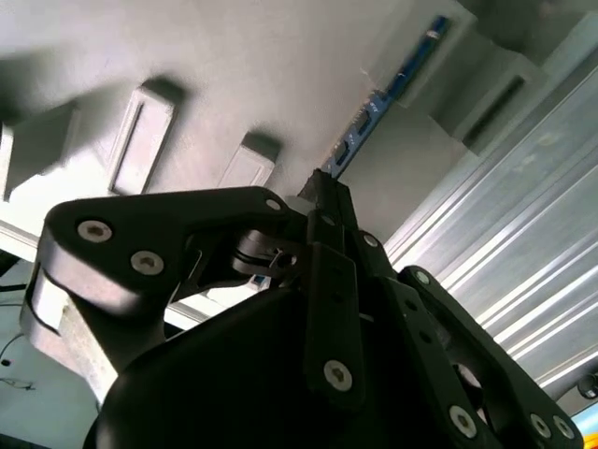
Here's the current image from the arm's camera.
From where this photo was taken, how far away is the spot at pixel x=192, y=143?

0.169 metres from the camera.

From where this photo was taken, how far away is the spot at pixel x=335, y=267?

0.098 metres from the camera.

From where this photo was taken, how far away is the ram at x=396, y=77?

0.132 metres from the camera.

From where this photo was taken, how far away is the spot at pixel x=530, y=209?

0.189 metres from the camera.

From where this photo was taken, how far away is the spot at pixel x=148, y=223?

0.086 metres from the camera.

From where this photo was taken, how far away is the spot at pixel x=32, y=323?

0.083 metres from the camera.

